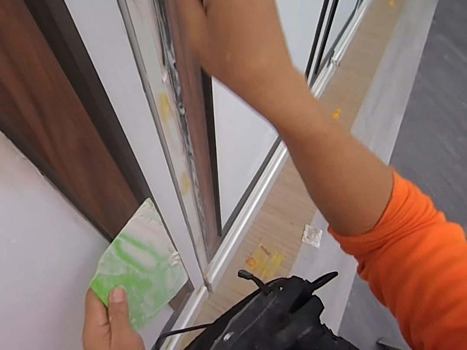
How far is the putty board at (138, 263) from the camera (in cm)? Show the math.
Edges: (165, 227), (103, 304)
Physical size: about 14.3 cm
Size in the image = sqrt((165 - 103)^2 + (304 - 227)^2) = 99 px
Focal length: about 290 px
Distance = focal length * physical size / size in the image = 290 * 14.3 / 99 = 41.9 cm
